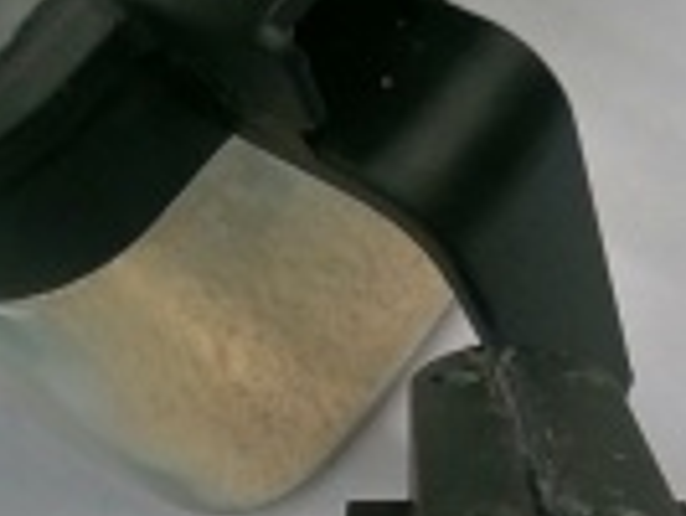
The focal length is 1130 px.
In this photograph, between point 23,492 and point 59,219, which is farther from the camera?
point 23,492

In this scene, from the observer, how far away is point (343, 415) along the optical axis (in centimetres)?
15.7

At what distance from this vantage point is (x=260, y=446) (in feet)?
0.49

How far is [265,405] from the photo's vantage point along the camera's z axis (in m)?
0.15

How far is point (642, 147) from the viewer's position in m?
0.17

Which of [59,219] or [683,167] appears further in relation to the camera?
[683,167]

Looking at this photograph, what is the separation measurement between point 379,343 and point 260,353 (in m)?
0.02

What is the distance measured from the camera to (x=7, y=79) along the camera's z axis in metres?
0.09

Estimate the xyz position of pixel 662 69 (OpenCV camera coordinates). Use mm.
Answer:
(52, -30, 182)

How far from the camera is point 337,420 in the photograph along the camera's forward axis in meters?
0.16

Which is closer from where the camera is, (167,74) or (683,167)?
(167,74)

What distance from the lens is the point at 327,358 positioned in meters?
0.15

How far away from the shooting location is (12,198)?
9.3 cm

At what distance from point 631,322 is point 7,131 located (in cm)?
9.8

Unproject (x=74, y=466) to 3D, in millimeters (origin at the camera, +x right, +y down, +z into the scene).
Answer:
(-41, 32, 171)

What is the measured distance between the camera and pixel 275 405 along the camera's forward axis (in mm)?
148

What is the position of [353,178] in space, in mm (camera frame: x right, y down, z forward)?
(1, -6, 92)

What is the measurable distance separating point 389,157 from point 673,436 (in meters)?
0.08

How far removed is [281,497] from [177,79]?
0.08 metres

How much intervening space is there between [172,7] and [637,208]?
101 millimetres

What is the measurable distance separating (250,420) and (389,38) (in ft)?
0.22
